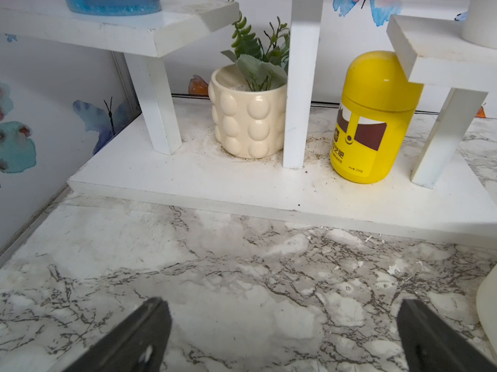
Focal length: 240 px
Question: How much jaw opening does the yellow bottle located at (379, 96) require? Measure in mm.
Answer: roughly 67 millimetres

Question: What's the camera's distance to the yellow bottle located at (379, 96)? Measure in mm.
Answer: I'd estimate 215 millimetres.

